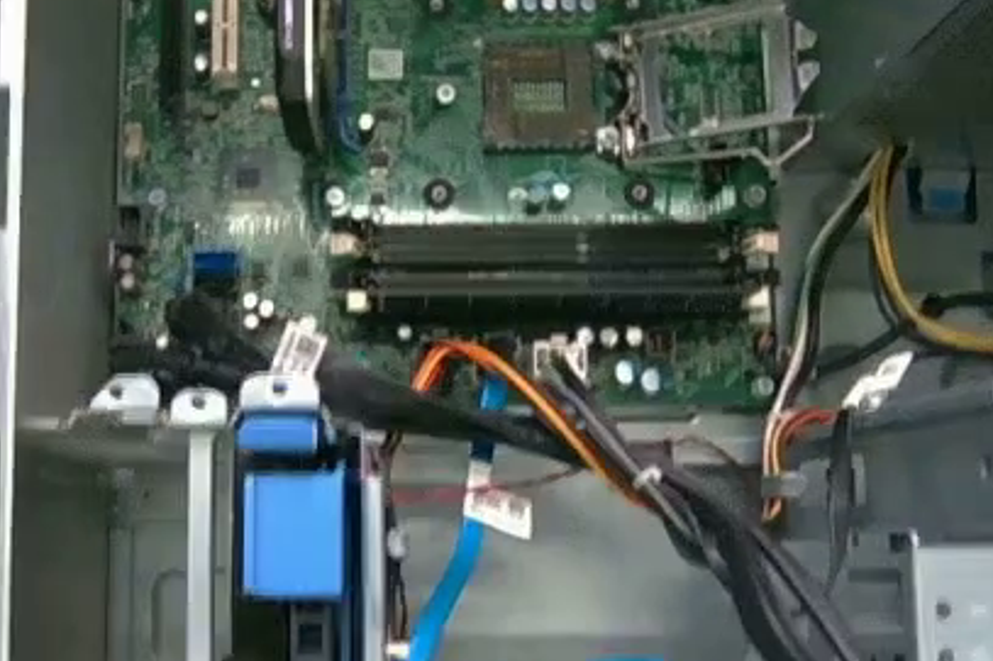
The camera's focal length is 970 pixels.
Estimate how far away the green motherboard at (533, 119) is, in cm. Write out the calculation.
Actual span: about 24.5 cm
Edge pixels: (123, 105), (796, 128)
Apparent span = sqrt((796 - 123)^2 + (128 - 105)^2) = 673 px
Depth = focal length * actual span / apparent span = 970 * 24.5 / 673 = 35.3 cm
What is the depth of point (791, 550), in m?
0.307
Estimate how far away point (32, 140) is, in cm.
26.1
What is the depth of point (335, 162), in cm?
36.3
